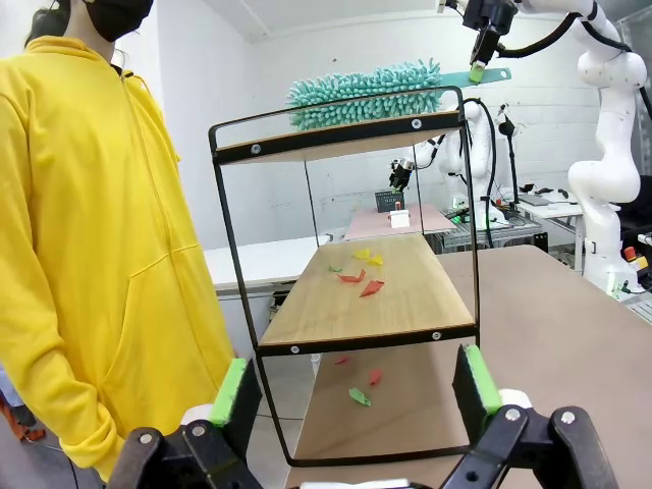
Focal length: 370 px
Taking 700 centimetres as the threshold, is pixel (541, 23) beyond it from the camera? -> nope
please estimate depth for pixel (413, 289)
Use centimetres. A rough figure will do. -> 41 centimetres
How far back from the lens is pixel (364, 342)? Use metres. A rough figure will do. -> 0.32 metres
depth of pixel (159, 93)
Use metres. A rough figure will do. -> 1.72 metres
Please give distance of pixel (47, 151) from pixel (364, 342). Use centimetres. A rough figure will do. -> 40 centimetres
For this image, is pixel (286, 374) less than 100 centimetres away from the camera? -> nope
